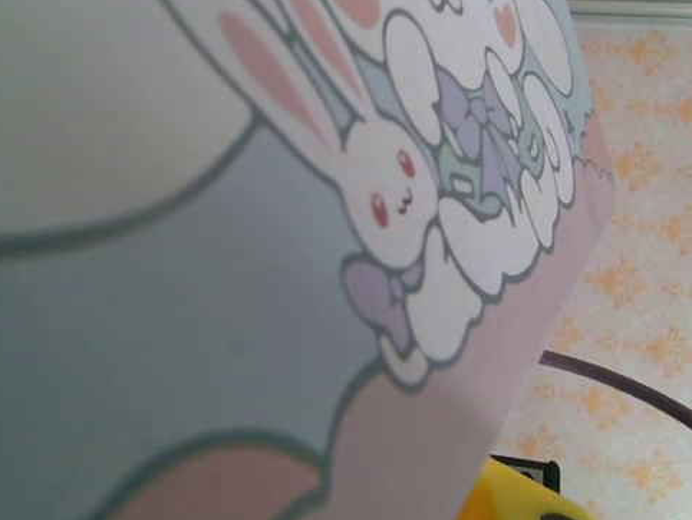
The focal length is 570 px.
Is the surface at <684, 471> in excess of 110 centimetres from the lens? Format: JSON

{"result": false}

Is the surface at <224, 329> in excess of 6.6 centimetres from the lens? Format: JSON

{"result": false}

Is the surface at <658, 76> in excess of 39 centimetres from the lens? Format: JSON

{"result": true}

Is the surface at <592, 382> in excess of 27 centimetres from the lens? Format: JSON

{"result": true}

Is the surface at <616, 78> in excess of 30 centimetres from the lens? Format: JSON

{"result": true}

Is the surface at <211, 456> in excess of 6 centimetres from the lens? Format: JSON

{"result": false}

